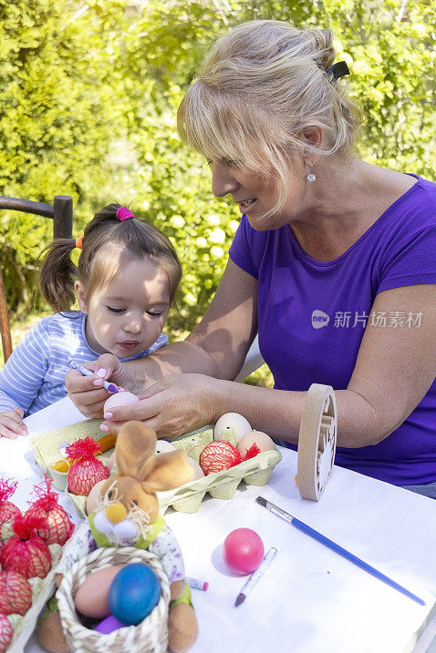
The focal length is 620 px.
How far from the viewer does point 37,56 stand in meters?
3.54

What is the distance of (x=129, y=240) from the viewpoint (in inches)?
67.4

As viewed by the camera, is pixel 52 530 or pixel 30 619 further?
pixel 52 530

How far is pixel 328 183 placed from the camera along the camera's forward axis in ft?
4.78

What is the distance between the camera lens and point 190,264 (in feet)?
10.8

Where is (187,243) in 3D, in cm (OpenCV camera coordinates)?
(-16, -44, 324)

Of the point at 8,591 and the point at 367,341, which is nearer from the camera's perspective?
the point at 8,591

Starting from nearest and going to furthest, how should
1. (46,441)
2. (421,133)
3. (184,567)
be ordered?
(184,567)
(46,441)
(421,133)

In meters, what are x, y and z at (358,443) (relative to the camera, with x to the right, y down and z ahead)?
(0.30, 0.25, 1.31)

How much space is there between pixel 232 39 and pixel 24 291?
297cm

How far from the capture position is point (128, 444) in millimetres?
818

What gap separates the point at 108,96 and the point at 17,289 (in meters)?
1.37

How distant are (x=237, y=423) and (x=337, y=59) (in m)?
2.33

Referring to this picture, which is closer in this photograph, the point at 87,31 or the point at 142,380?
the point at 142,380

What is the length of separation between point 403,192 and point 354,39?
7.35 ft

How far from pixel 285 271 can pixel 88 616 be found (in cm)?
105

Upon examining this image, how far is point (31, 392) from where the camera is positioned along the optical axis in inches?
69.8

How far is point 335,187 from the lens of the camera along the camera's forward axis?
1.47 m

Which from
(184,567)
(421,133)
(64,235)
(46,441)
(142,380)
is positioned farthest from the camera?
(421,133)

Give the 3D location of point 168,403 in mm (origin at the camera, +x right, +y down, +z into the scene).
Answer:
(-99, 154, 1224)

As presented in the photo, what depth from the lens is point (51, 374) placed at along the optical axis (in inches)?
69.7

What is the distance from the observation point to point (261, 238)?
170 cm

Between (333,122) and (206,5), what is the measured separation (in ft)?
9.02
